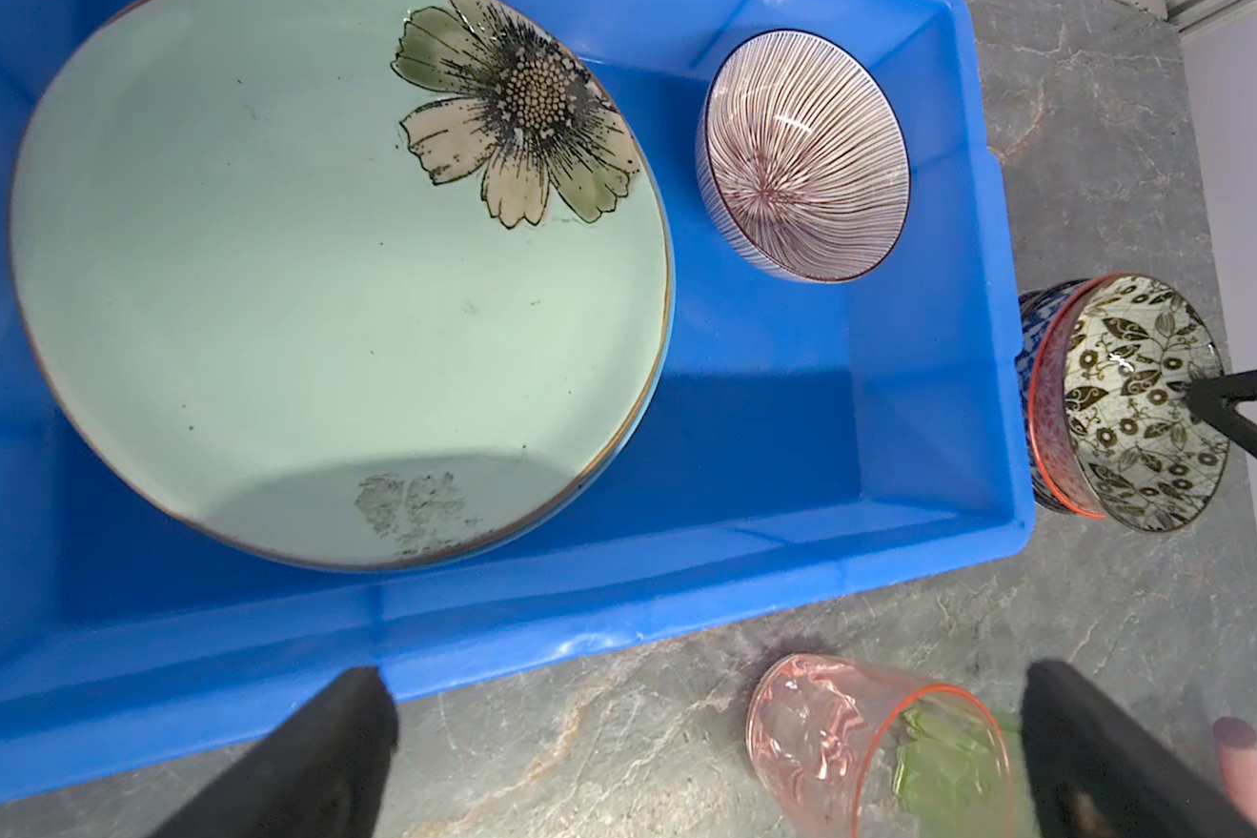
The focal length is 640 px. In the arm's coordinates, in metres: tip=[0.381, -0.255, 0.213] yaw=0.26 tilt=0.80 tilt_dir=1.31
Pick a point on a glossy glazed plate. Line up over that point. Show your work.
Glossy glazed plate: pixel (341, 227)
Where the gripper would land: (505, 591)
Error right in the image ≈ -0.056 m
Error up in the image ≈ 0.114 m
Image right, in the arm's axes = (cos(yaw), sin(yaw)) = (cos(0.26), sin(0.26)) = (0.966, 0.257)
Image up, in the arm's axes = (-sin(yaw), cos(yaw)) = (-0.257, 0.966)
Move = error right × image right + error up × image up = -0.056 × (0.966, 0.257) + 0.114 × (-0.257, 0.966) = (-0.083, 0.096) m
Target = tip + move = (0.381, -0.255) + (-0.083, 0.096) = (0.298, -0.159) m
Length of the move = √((-0.083)² + 0.096²) = 0.127 m
Lined up already (within 0.02 m)? 0.127 ≥ 0.02, so no
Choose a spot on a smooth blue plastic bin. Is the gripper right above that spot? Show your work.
Smooth blue plastic bin: pixel (17, 641)
Where the gripper would land: (505, 591)
Error right in the image ≈ -0.128 m
Error up in the image ≈ -0.009 m
Image right, in the arm's axes = (cos(yaw), sin(yaw)) = (cos(0.26), sin(0.26)) = (0.966, 0.257)
Image up, in the arm's axes = (-sin(yaw), cos(yaw)) = (-0.257, 0.966)
Move = error right × image right + error up × image up = -0.128 × (0.966, 0.257) + (-0.009) × (-0.257, 0.966) = (-0.121, -0.042) m
Target = tip + move = (0.381, -0.255) + (-0.121, -0.042) = (0.260, -0.297) m
Length of the move = √((-0.121)² + (-0.042)²) = 0.128 m
Lined up (within 0.02 m)? 0.128 ≥ 0.02, so no
